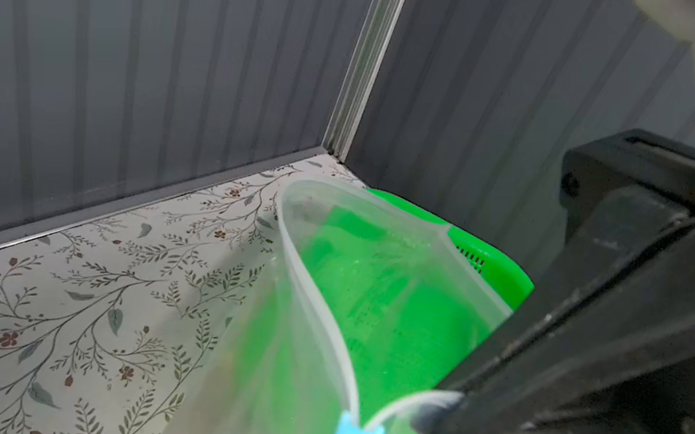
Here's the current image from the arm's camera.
Operator: how far is it the spot at pixel (689, 248) to the spot at pixel (444, 101)
Use mm. Roughly is fine. Tell me briefly.
Robot: 724 mm or so.
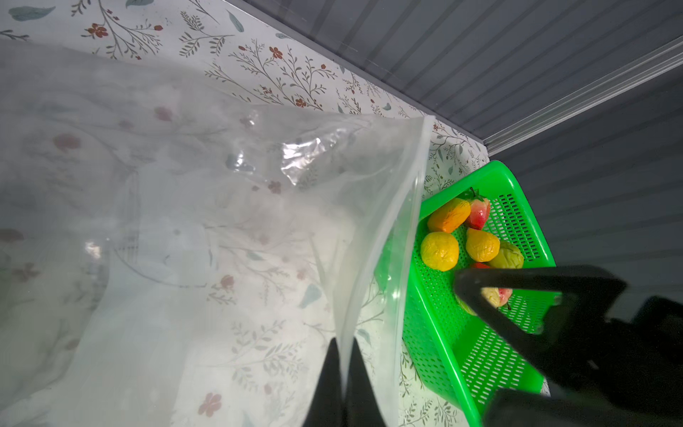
Operator: how far is it the spot at pixel (89, 17) to the spot at pixel (557, 203)
Use mm. Roughly is fine. Tell me briefly.
Robot: 861 mm or so.
